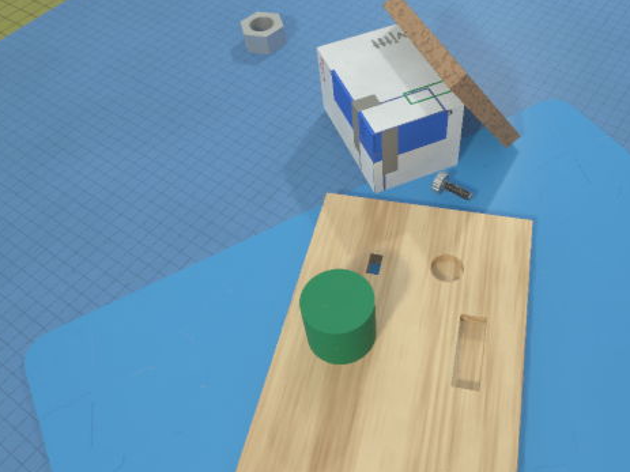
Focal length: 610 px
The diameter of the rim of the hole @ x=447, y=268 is 1.9 cm.
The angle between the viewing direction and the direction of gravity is 38 degrees.
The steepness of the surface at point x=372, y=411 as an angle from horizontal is 0 degrees.
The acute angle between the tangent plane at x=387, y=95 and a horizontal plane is 0 degrees.
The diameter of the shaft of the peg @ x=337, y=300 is 3.7 cm.
